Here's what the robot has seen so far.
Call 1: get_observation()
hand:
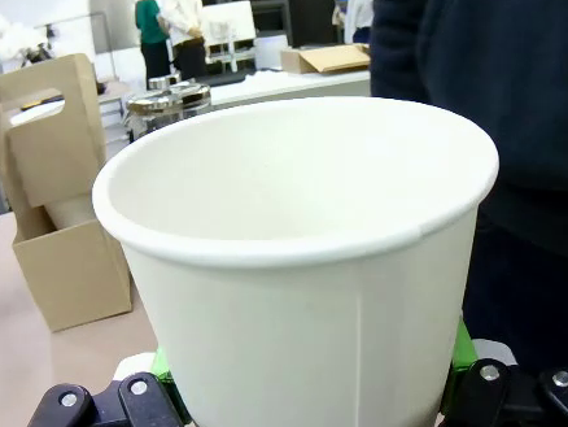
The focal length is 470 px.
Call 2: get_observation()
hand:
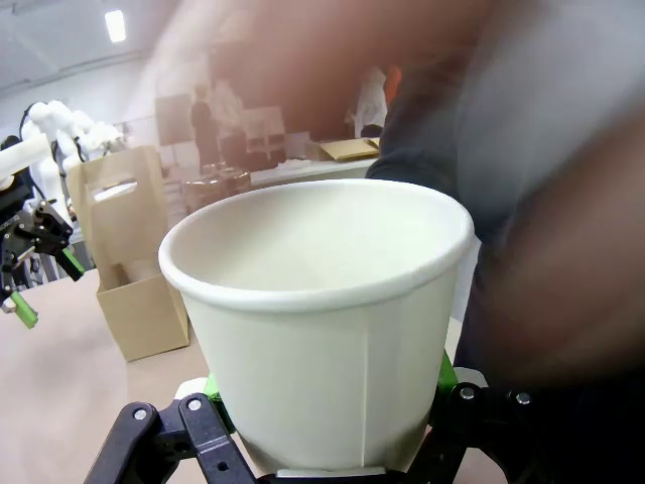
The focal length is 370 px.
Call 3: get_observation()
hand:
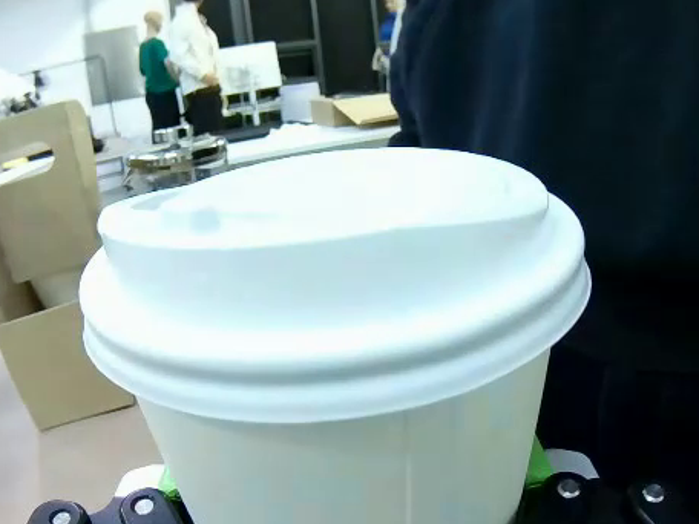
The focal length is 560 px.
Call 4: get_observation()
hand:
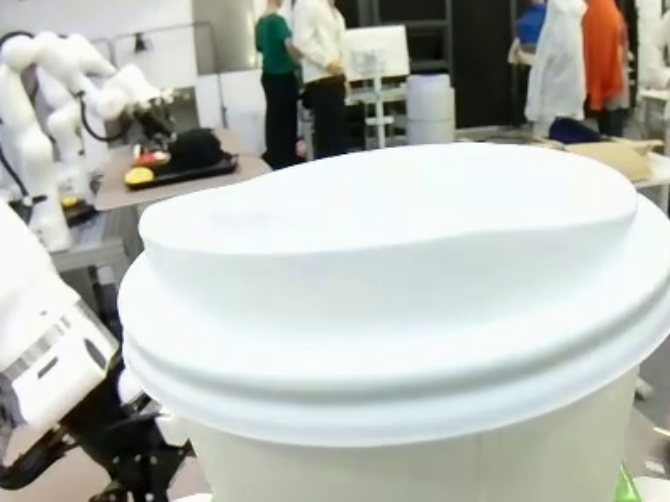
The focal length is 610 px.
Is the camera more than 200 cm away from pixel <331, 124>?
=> Yes
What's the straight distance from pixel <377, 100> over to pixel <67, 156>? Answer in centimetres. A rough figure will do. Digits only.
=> 298
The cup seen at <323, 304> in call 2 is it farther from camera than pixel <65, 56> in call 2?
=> No
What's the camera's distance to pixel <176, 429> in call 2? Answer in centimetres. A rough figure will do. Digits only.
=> 9
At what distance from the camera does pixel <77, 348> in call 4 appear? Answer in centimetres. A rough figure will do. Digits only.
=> 40
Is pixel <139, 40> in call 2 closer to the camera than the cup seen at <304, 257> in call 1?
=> No
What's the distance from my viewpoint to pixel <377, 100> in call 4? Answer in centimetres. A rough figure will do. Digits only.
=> 507
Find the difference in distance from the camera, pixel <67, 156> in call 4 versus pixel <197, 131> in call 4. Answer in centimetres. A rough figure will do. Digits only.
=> 66
